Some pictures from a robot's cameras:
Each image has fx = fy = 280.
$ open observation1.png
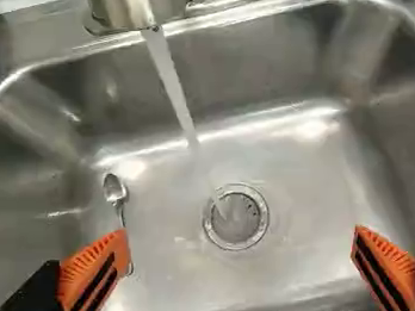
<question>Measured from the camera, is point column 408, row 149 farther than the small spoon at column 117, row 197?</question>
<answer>No</answer>
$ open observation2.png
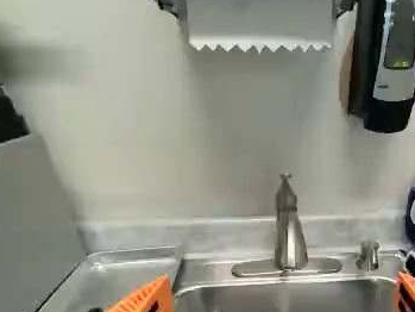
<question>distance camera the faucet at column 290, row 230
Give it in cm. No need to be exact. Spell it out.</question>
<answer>Forty-one centimetres</answer>
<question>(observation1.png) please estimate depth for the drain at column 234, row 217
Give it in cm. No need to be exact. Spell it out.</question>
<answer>Forty-nine centimetres</answer>
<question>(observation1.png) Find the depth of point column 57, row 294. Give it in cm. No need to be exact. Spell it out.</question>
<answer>Twelve centimetres</answer>
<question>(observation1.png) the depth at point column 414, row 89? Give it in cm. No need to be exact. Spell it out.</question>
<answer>Thirty-four centimetres</answer>
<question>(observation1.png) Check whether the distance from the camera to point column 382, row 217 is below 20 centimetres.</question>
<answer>No</answer>
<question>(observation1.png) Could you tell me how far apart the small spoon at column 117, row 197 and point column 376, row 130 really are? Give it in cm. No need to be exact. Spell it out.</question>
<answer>Forty-five centimetres</answer>
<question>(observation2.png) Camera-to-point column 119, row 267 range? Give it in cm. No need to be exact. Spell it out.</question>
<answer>Seventy-three centimetres</answer>
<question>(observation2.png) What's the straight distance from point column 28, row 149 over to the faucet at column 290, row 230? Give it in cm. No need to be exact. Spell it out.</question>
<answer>Fifty-one centimetres</answer>
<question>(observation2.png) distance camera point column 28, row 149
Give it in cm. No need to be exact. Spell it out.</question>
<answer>Sixty-four centimetres</answer>
